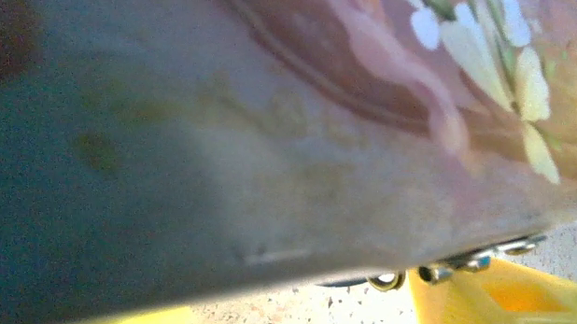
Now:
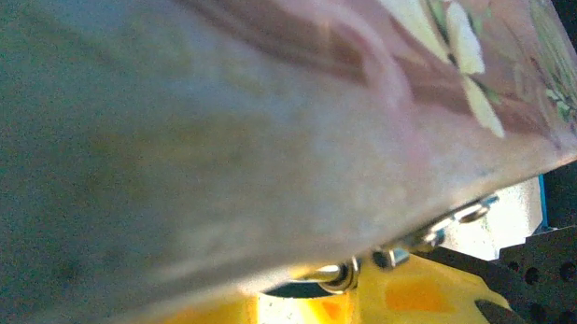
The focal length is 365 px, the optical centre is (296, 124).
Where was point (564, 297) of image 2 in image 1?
out of view
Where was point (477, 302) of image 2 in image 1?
on the gripper
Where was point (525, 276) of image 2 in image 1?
out of view
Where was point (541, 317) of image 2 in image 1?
out of view
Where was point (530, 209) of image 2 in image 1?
out of view
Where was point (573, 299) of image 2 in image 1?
out of view
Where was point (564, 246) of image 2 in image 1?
out of view
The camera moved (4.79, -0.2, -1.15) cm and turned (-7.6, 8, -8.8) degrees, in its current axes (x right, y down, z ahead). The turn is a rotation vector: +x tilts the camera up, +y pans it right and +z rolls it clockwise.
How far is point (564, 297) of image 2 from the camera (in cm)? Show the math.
In image 1: out of view, so can't triangulate
Depth by eye ≈ 11.8 cm
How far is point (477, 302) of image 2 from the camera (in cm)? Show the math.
In image 1: it moves with the camera, so can't triangulate
Depth by eye ≈ 6.1 cm
